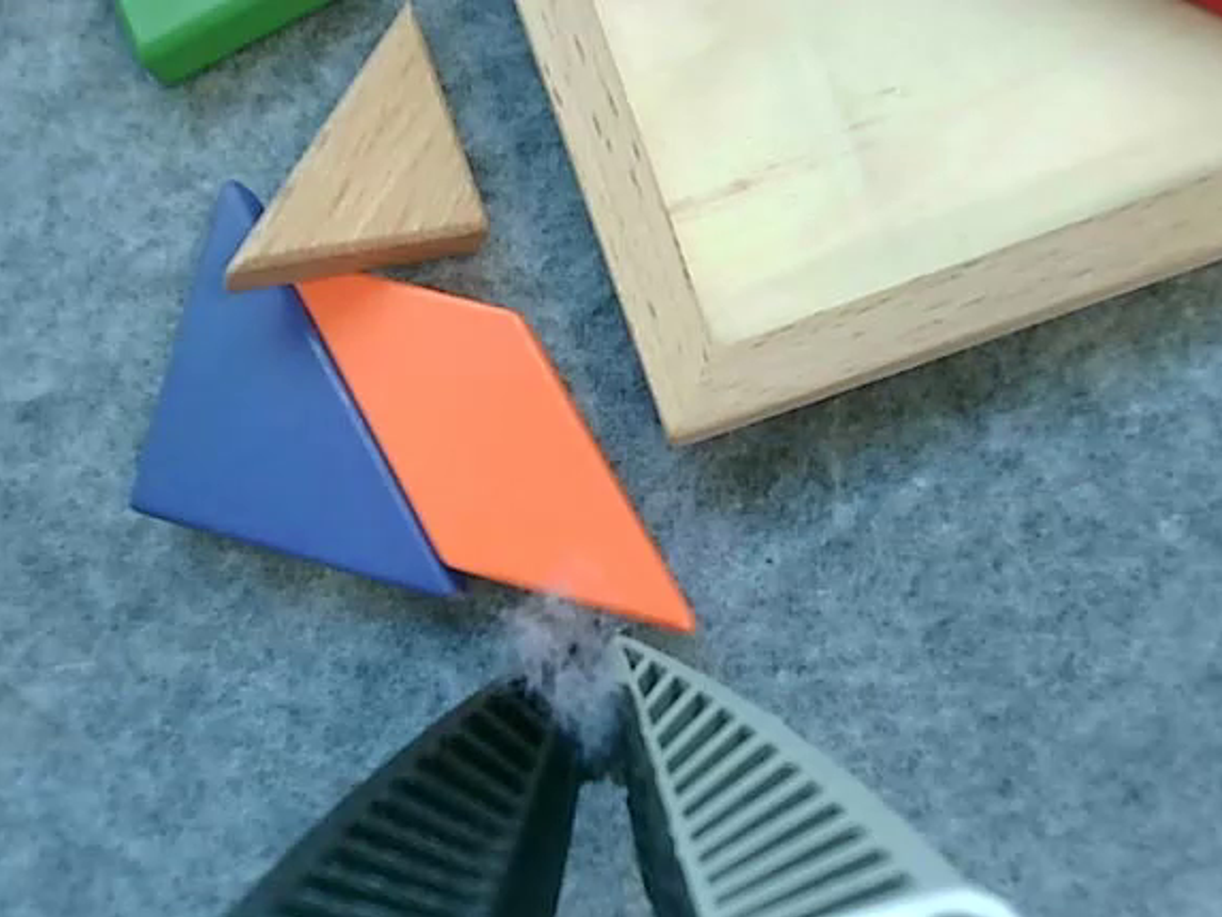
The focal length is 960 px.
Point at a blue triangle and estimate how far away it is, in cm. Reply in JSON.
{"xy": [259, 427], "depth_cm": 12.9}
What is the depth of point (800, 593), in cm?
13.2
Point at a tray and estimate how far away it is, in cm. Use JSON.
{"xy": [918, 192], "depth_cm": 13.0}
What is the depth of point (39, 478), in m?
0.143
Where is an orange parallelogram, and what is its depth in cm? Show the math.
Pixel: (480, 448)
Opposite edges: (412, 504), (577, 410)
Apparent span = sqrt((577 - 412)^2 + (504 - 410)^2) = 190 px
Actual span ≈ 2.5 cm
Depth = focal length * actual span / apparent span = 960 * 2.5 / 190 = 12.6 cm
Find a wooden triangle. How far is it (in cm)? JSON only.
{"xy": [374, 173], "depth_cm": 12.6}
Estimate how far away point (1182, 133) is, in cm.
12.8
